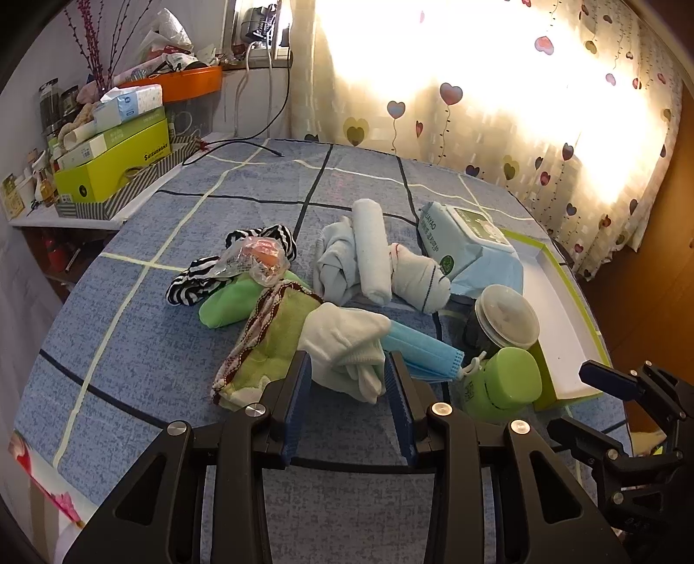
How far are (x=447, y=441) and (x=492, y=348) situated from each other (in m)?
0.165

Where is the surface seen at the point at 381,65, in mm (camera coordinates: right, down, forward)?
(86, -536, 461)

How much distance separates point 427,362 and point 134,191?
0.524 m

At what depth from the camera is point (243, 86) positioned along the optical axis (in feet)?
1.773

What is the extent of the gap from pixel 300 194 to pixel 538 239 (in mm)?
469

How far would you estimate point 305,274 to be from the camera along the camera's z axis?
275 millimetres

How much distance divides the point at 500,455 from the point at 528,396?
127mm

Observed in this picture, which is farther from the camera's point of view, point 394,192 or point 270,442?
point 394,192

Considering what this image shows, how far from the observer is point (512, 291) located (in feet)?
0.733

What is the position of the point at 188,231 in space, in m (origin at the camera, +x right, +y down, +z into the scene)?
(-0.201, -0.076, 0.295)

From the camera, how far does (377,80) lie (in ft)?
1.580

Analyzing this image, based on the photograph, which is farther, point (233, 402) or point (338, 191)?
point (338, 191)

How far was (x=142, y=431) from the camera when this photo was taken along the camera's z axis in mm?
139

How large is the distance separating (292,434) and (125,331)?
0.226 metres

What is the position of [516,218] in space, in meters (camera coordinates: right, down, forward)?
(0.376, -0.160, 0.483)

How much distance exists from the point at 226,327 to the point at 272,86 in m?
0.683

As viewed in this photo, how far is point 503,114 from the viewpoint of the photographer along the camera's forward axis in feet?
1.675

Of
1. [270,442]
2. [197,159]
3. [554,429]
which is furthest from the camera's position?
[197,159]

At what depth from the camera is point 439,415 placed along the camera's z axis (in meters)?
0.074

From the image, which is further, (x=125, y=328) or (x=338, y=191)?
(x=338, y=191)

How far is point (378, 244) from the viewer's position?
24.2 cm

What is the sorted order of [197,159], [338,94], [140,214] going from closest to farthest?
[140,214] < [197,159] < [338,94]

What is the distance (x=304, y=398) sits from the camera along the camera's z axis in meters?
0.098
